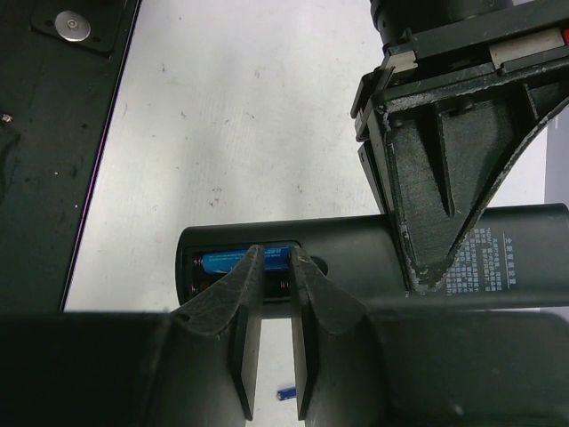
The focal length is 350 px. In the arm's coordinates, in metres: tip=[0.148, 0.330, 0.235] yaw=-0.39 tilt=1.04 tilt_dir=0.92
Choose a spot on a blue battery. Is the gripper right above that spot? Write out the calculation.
Blue battery: pixel (216, 262)
Where the gripper would land: (272, 256)
Offset right in the picture ≈ -0.021 m
Offset up in the picture ≈ -0.003 m
Picture right, in the arm's axes = (cos(yaw), sin(yaw)) = (cos(-0.39), sin(-0.39)) = (0.925, -0.380)
Picture up, in the arm's axes = (-sin(yaw), cos(yaw)) = (0.380, 0.925)
Move = offset right × picture right + offset up × picture up = -0.021 × (0.925, -0.380) + (-0.003) × (0.380, 0.925) = (-0.021, 0.005) m
Goal = tip + move = (0.148, 0.330) + (-0.021, 0.005) = (0.127, 0.335) m
Distance to move = √((-0.021)² + 0.005²) = 0.022 m
Lined up (within 0.02 m)? 0.022 ≥ 0.02, so no
